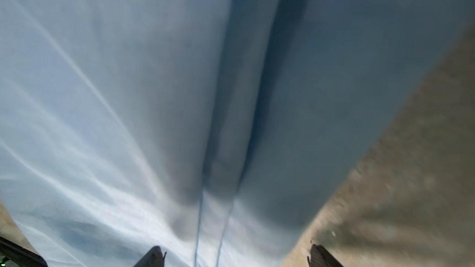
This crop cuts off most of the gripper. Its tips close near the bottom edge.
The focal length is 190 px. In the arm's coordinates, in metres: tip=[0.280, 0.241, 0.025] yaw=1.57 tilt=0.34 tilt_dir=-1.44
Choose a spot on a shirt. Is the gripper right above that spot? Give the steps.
Shirt: at (106, 115)
Where the gripper would land: (240, 233)
Offset right in the image ≈ -0.055 m
Offset up in the image ≈ 0.064 m
Image right, in the arm's axes = (cos(yaw), sin(yaw)) = (cos(1.57), sin(1.57)) = (0.001, 1.000)
Image up, in the arm's axes = (-sin(yaw), cos(yaw)) = (-1.000, 0.001)
Move = offset right * image right + offset up * image up = -0.055 * (0.001, 1.000) + 0.064 * (-1.000, 0.001) = (-0.064, -0.055) m
Goal = tip + move = (0.280, 0.241) + (-0.064, -0.055) = (0.216, 0.186) m
Length of the move = sqrt((-0.064)^2 + (-0.055)^2) = 0.084 m
Lined up (within 0.02 m)? 0.084 >= 0.02, so no
